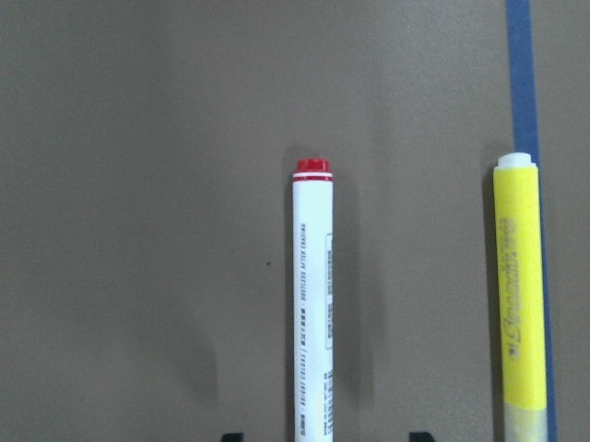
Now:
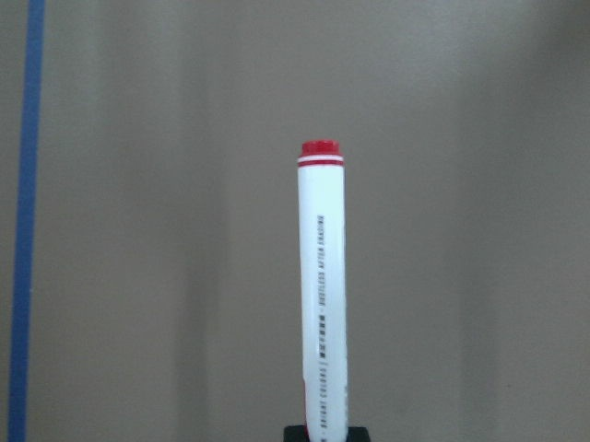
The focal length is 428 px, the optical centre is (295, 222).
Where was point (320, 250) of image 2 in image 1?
moved
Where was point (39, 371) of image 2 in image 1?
out of view
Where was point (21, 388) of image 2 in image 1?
out of view
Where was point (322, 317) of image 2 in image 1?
moved
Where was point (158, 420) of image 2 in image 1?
out of view
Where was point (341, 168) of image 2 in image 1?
moved
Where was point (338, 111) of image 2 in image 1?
out of view
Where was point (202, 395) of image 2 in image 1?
out of view
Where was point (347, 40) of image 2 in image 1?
out of view
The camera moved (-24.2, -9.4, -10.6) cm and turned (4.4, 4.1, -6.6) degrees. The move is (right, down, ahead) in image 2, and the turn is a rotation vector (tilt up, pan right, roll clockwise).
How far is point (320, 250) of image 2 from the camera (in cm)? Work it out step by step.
In image 1: it moved, so can't triangulate
Estimated depth ≈ 12.7 cm
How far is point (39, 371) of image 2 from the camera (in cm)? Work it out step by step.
In image 1: out of view, so can't triangulate
Estimated depth ≈ 25.8 cm
